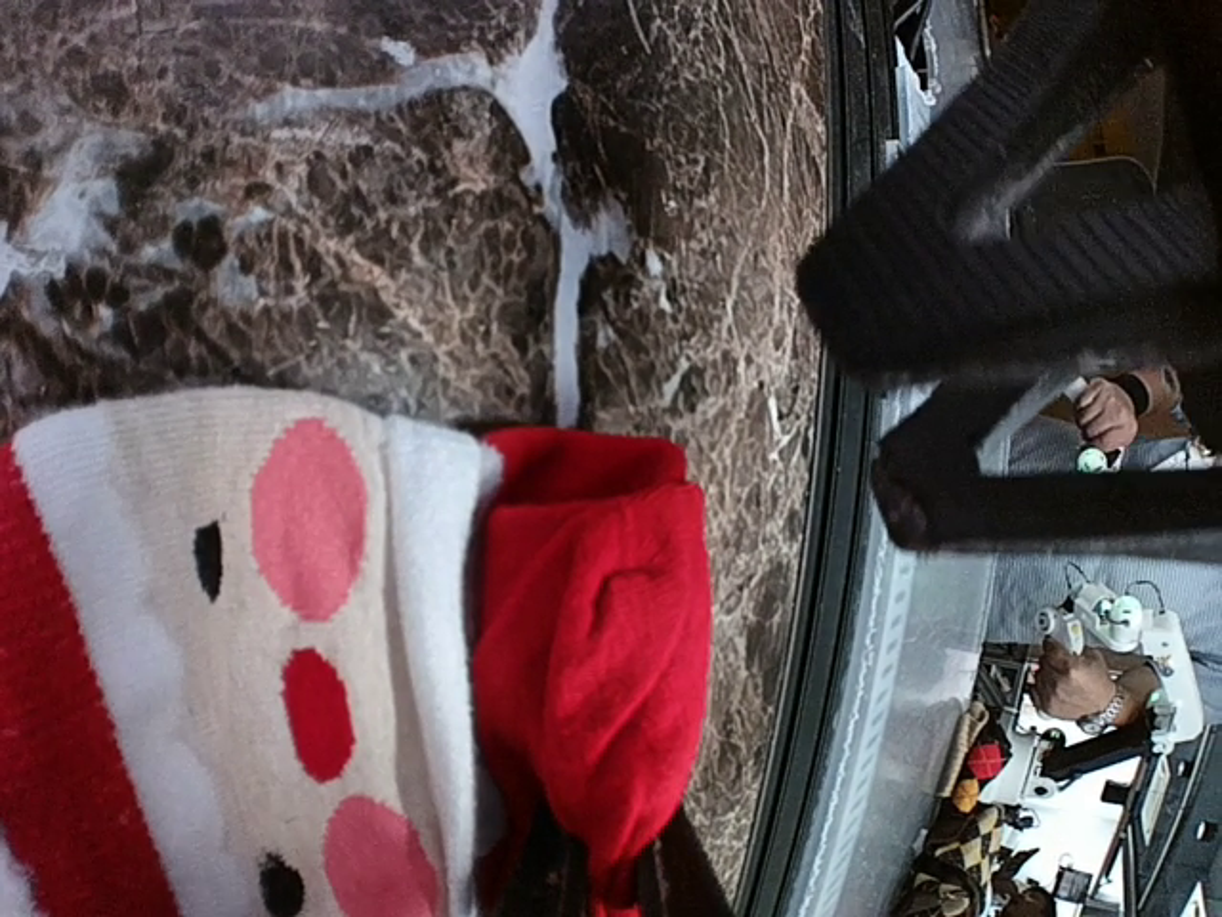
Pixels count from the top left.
Input: Can the hand, opened 1 cm, get around the red fabric sock at column 596, row 593?
Output: No.
Input: Depth estimate for the red fabric sock at column 596, row 593, please. (Unit: cm) A rough figure will do.
Output: Approx. 7 cm.
